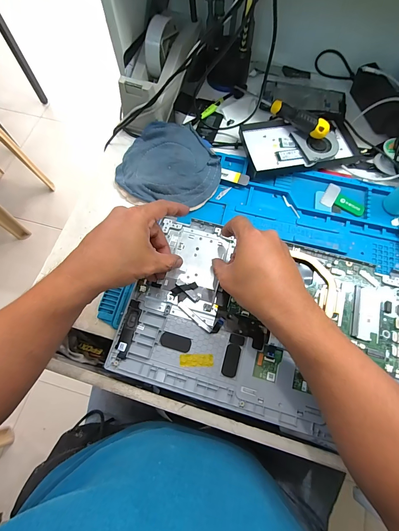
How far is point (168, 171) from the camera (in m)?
0.435
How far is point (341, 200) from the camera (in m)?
0.436
